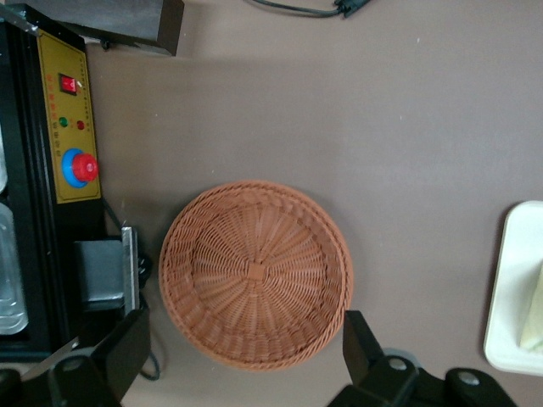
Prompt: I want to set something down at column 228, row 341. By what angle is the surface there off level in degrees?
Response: 53

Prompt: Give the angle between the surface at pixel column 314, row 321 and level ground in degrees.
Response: 56

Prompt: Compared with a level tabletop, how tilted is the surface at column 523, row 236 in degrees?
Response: 1

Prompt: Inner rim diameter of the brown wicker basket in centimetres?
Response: 27.3

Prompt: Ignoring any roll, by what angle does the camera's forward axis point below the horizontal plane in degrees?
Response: 81

